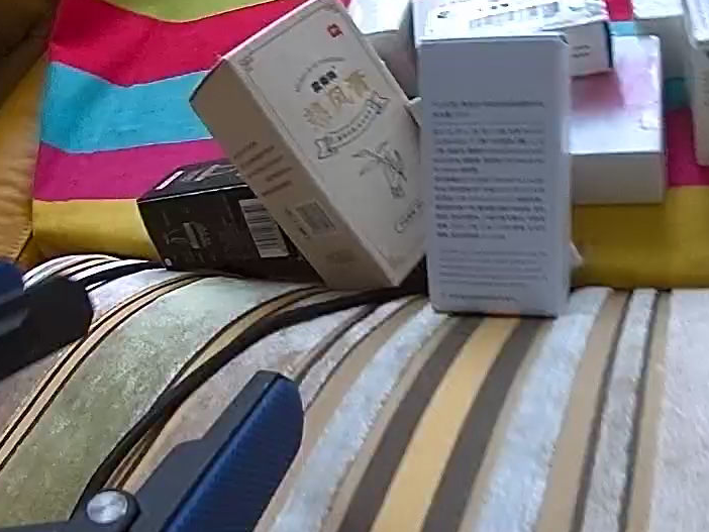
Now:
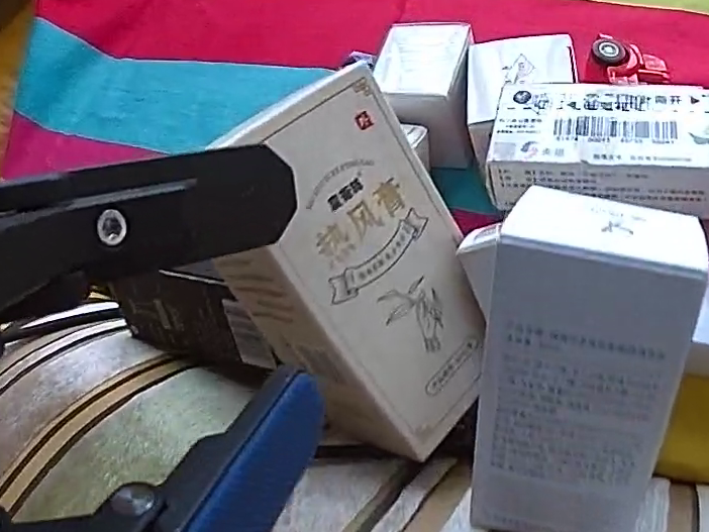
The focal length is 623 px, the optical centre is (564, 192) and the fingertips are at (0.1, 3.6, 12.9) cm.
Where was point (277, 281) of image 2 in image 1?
[276, 146]
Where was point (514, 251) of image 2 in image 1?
[430, 52]
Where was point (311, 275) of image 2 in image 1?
[301, 137]
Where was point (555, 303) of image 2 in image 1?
[463, 82]
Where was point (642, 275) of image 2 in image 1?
[515, 48]
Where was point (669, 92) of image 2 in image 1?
out of view
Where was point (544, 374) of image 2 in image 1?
[463, 139]
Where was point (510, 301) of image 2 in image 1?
[432, 89]
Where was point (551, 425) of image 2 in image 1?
[477, 184]
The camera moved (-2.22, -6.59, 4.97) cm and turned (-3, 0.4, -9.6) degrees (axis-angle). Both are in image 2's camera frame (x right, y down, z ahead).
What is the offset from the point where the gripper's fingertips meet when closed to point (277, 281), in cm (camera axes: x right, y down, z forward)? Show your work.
Same point in image 1: (276, 146)
Lens distortion: too large to triangulate
Estimated depth ≈ 14.1 cm
Right of the camera ≈ -7.1 cm
Down from the camera ≈ 2.2 cm
From the fingertips = (right, down, depth) - fingertips = (-7.1, 2.2, 14.1) - (0.1, 3.6, 12.9) = (-7.2, -1.4, 1.2) cm
Between the fingers? no
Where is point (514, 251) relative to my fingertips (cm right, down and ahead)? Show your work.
Same point in image 1: (430, 52)
Lens distortion: small
Corrected for the turn = (430, 52) rotated by (3, -0.4, 9.6) degrees = (452, -4)
Parallax in y = -4 - 251 = -255 px
Pixels from centre = -4 - 192 = -196 px
Depth = (focal length · move down - pixels from centre · move ahead) / parallax = (623 · (-6.59) - (-196) · 4.97) / (-255) = (-4105.57 - (-974.12)) / (-255) = -3131.45 / (-255) = 12.3 cm
Right of the camera = (x - centre x) · depth / focal length = (514 - 564) · 12.3 / 623 = -1.0 cm
Down from the camera = (y - centre y) · depth / focal length = (251 - 192) · 12.3 / 623 = 1.2 cm
From the fingertips = (right, down, depth) - fingertips = (-1.0, 1.2, 12.3) - (0.1, 3.6, 12.9) = (-1.1, -2.4, -0.6) cm
Between the fingers? no
